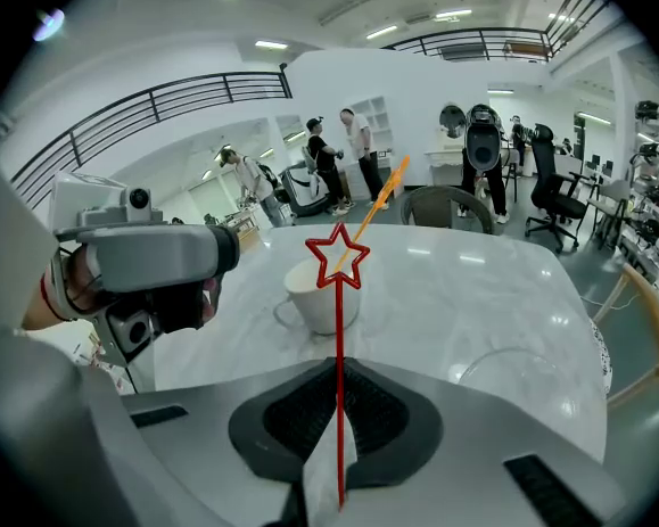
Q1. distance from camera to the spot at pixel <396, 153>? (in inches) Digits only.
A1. 108.0

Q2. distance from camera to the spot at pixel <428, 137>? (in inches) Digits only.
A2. 90.3

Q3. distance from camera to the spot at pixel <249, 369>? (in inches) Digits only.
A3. 9.0

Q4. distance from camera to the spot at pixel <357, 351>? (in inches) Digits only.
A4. 8.2

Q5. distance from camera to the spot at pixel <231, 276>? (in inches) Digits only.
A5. 21.0

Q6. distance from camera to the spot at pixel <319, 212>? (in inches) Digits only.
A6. 138.3

